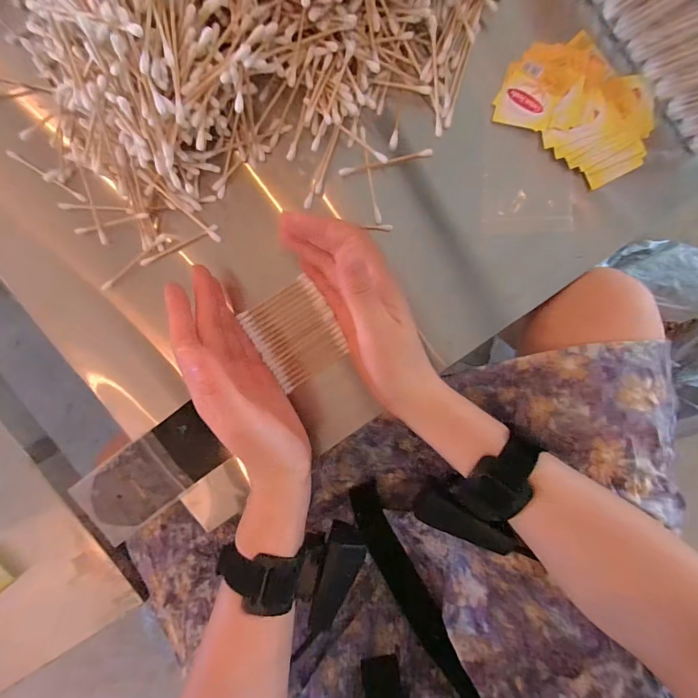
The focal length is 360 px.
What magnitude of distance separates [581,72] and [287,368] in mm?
305

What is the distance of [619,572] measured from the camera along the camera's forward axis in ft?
0.696

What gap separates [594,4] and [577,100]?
68mm

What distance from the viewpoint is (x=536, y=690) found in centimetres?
25.4

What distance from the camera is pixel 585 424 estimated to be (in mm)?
255

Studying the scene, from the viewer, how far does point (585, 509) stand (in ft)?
0.743

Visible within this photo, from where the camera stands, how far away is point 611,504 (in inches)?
8.92

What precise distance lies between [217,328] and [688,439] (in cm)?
102.7

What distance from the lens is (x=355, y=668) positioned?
323 mm

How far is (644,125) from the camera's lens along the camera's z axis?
0.863ft

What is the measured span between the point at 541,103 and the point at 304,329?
0.241 meters

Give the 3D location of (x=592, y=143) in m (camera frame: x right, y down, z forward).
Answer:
(0.176, -0.149, 0.261)

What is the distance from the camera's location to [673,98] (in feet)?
0.840

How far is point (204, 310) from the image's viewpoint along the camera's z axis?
0.260 metres

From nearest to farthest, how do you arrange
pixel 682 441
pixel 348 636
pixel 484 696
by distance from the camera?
1. pixel 484 696
2. pixel 348 636
3. pixel 682 441

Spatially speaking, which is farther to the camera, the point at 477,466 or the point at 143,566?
the point at 143,566

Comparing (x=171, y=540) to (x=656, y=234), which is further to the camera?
(x=656, y=234)

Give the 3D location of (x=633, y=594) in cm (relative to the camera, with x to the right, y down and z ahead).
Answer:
(16.3, 14.1, 20.7)

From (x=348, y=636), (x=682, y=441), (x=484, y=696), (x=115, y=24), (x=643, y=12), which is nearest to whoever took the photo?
(x=115, y=24)

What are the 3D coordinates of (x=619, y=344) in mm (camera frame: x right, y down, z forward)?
(186, -3, 248)

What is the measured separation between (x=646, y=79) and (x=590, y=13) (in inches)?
2.51

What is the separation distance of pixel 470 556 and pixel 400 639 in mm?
111
